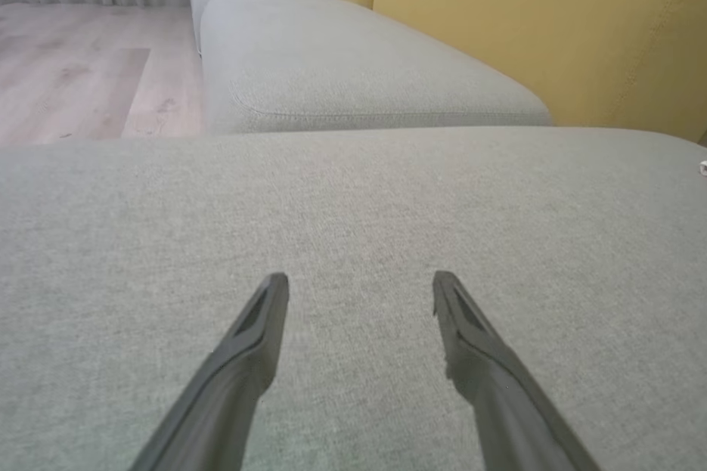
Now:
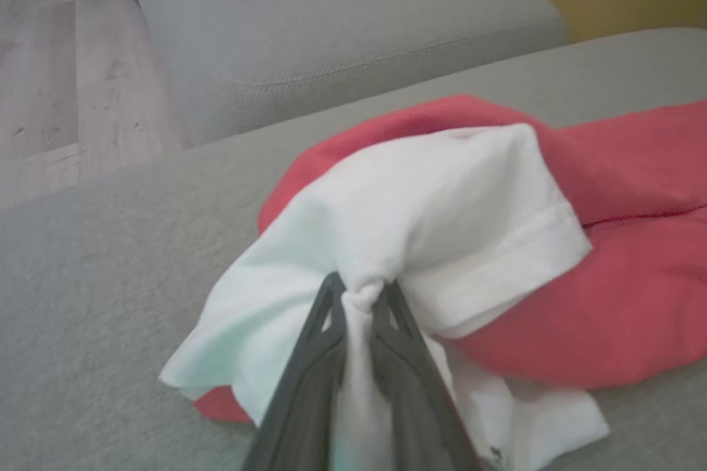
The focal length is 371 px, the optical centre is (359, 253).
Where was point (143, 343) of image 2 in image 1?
[89, 224]
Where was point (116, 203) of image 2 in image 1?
[113, 148]
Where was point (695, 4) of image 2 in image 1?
[669, 119]
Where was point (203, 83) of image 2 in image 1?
[226, 106]
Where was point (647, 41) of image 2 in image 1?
[609, 131]
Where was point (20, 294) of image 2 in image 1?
[11, 183]
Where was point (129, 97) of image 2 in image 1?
[171, 128]
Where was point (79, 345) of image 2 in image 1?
[39, 217]
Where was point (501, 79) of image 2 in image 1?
[465, 131]
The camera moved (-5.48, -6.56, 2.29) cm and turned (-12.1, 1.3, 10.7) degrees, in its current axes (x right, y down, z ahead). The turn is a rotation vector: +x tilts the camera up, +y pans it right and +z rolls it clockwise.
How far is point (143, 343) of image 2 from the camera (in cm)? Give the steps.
Match in image 1: (89, 224)
Lens distortion: small
Corrected for the turn = (89, 224) rotated by (12.1, -1.3, -10.7) degrees = (61, 197)
Shift in y = 197 - 343 = -146 px
Pixels from centre = 197 - 253 = -56 px
Depth = (focal length * move down - pixels from centre * move ahead) / shift = (371 * (-6.56) - (-56) * 2.29) / (-146) = (-2433.76 - (-128.24)) / (-146) = -2305.52 / (-146) = 15.8 cm
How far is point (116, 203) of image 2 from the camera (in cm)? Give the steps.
Match in image 1: (113, 148)
Lens distortion: small
Corrected for the turn = (113, 148) rotated by (12.1, -1.3, -10.7) degrees = (57, 110)
Shift in y = 110 - 203 = -93 px
Pixels from centre = 110 - 253 = -143 px
Depth = (focal length * move down - pixels from centre * move ahead) / shift = (371 * (-6.56) - (-143) * 2.29) / (-93) = (-2433.76 - (-327.47)) / (-93) = -2106.29 / (-93) = 22.6 cm
